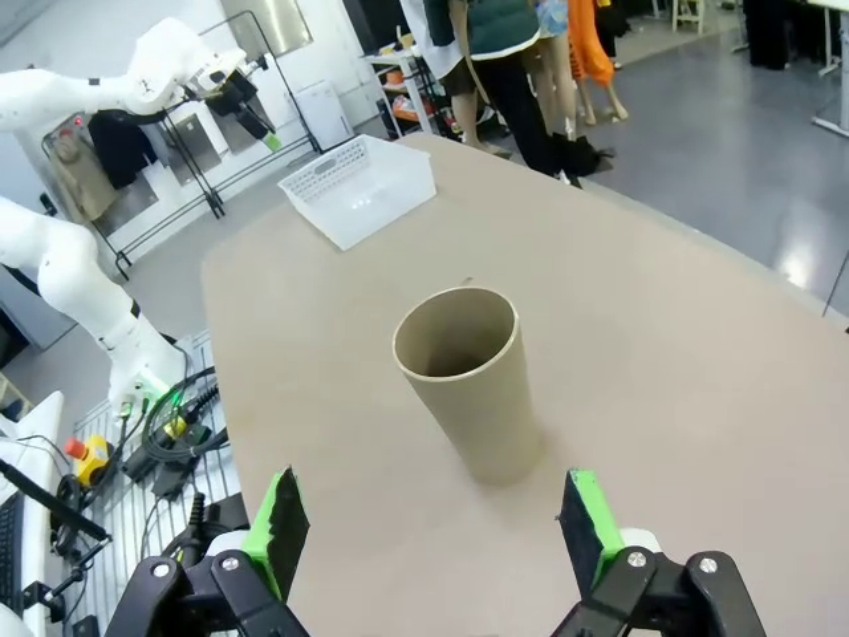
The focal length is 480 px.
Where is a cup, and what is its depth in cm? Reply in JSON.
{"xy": [464, 378], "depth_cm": 28.6}
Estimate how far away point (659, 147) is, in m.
2.330
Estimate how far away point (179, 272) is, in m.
3.025
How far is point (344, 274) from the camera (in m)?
0.710
